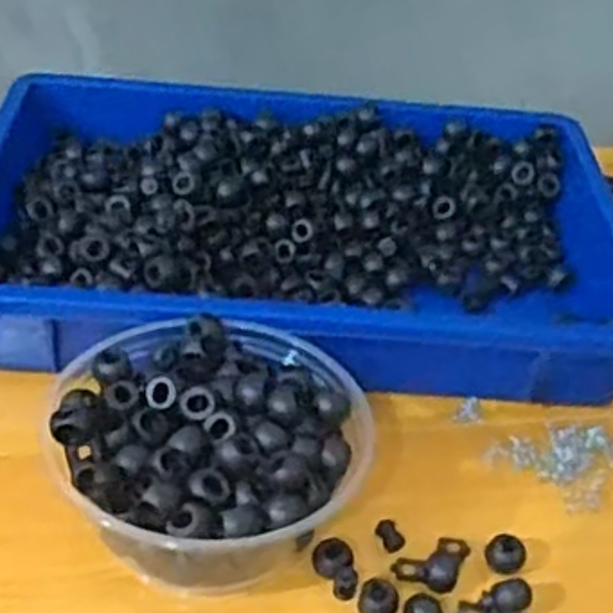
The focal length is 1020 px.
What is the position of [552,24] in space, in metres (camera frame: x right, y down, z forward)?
(0.170, -0.194, 0.730)

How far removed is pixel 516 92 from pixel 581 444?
1.075 ft

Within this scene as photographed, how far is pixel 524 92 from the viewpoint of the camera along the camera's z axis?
0.75 metres

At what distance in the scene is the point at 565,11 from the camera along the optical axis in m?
0.73

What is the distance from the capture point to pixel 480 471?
0.50 m

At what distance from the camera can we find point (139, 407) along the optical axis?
423mm

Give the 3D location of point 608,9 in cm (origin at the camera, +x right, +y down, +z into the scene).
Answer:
(21.0, -20.5, 73.4)

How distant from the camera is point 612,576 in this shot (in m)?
0.45

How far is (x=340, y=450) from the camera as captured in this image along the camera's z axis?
42.1 centimetres

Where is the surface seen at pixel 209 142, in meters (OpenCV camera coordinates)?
(-0.058, -0.096, 0.620)

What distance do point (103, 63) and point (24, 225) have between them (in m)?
0.16

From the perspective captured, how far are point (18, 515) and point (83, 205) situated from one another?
19.9 centimetres

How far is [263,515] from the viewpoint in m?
0.39

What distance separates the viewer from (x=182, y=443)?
1.339 ft

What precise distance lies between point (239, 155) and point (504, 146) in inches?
7.03

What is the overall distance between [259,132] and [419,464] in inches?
9.77

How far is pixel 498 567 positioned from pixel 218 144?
30.9 cm

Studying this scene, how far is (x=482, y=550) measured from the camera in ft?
1.48
